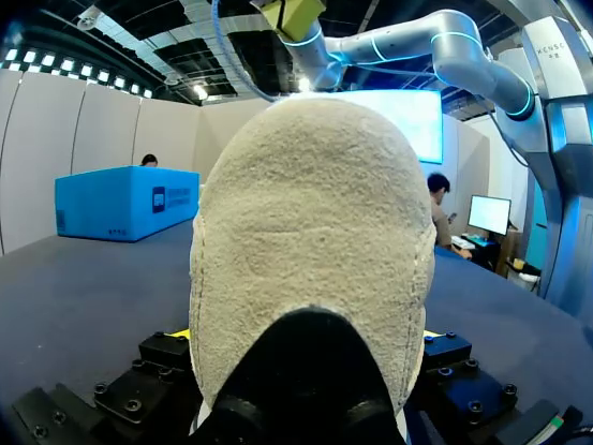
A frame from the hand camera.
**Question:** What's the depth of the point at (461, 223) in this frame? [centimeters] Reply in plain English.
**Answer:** The distance from the camera to the point at (461, 223) is 212.2 centimeters.

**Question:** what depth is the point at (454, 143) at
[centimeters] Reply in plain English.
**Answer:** Seen from the camera, the point at (454, 143) lies at a depth of 196.7 centimeters.

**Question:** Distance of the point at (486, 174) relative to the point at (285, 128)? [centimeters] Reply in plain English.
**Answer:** The point at (486, 174) lies at a distance from the point at (285, 128) of about 330.1 centimeters.

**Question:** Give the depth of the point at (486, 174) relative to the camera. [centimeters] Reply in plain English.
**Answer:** The z-distance from the camera to the point at (486, 174) is 215.0 centimeters.

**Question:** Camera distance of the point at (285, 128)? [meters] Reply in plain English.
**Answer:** Along the camera's viewing axis, the point at (285, 128) is 0.057 meters out.

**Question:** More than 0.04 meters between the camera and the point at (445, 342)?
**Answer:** yep

